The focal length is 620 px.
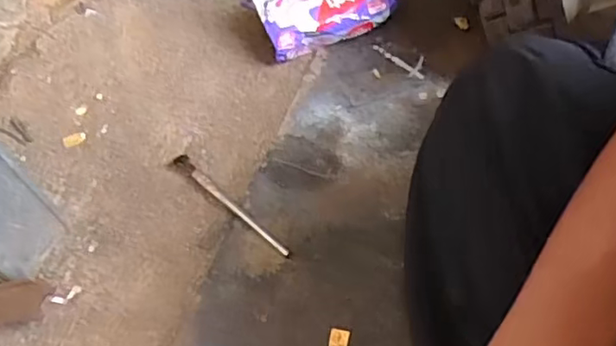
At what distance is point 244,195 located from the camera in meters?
0.640

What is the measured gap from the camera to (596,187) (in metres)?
0.325

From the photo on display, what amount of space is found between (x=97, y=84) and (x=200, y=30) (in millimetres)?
139

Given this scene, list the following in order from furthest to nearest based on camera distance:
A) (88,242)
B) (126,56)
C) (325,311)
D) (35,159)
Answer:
(126,56)
(35,159)
(88,242)
(325,311)

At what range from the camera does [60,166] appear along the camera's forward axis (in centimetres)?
67.9

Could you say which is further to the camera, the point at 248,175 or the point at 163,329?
the point at 248,175

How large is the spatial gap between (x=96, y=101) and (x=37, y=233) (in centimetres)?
19.1

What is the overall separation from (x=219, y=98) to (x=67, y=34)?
0.230 metres

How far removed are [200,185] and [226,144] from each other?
0.209 feet

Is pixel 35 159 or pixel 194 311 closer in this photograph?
pixel 194 311

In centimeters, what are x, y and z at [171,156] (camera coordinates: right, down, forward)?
(-14.5, -1.7, 67.8)

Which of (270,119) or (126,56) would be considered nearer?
(270,119)

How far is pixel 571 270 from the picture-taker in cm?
31.9

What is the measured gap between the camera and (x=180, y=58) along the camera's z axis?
762 millimetres

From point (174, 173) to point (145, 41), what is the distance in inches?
8.36

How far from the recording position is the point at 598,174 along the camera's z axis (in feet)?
1.078

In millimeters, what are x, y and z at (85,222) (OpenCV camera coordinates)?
(-219, 49, 636)

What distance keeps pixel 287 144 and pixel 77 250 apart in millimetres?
232

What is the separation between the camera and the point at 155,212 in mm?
641

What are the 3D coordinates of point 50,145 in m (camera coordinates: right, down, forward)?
(-0.278, -0.030, 0.700)

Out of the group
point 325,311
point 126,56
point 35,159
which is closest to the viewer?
point 325,311

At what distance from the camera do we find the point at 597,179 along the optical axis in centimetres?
32.7

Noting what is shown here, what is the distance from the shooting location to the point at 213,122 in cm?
70.6
